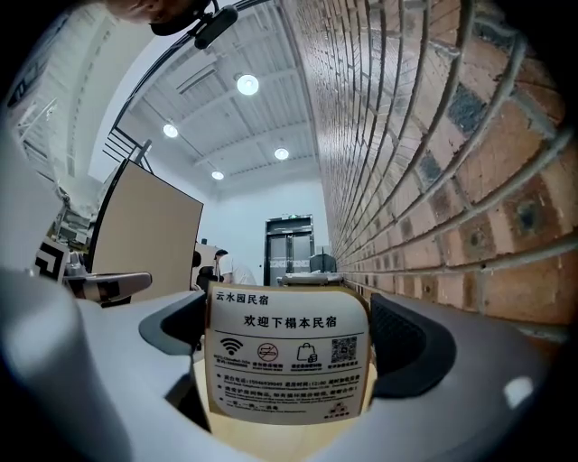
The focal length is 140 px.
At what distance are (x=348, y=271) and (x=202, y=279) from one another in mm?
2014

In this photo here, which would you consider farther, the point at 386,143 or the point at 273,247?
the point at 273,247

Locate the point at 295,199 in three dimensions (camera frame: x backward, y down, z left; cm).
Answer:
(-521.5, -110.9, -32.2)

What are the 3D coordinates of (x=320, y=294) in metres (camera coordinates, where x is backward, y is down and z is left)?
(-0.082, 0.043, -0.021)

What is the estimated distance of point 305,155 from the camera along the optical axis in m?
5.425

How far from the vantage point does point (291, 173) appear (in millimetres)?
5602

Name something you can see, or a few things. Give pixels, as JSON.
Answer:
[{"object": "card stand", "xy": [287, 361]}]

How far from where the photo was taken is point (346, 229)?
988 millimetres

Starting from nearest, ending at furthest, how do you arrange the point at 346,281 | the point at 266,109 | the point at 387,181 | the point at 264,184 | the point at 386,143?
the point at 386,143, the point at 387,181, the point at 346,281, the point at 266,109, the point at 264,184

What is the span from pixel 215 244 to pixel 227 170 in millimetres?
3523

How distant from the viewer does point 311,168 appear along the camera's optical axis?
213.66 inches

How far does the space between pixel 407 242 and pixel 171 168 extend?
636.5 cm

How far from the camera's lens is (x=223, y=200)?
6166 mm

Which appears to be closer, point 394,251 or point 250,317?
point 250,317

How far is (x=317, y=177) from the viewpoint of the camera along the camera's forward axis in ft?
17.198

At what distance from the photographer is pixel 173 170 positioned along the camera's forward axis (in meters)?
4.070

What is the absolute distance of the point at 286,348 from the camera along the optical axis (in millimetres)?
69

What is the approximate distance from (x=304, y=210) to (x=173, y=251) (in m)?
4.411
